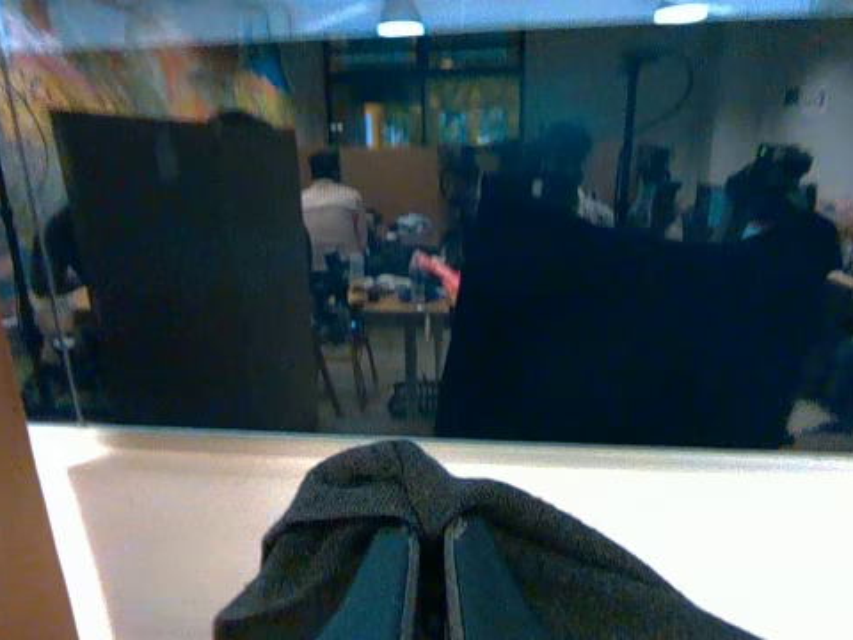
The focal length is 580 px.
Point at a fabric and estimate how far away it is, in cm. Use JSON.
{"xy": [637, 336], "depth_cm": 61.9}
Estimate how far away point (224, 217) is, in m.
0.645
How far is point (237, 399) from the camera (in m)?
0.703
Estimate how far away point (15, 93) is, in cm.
63.8
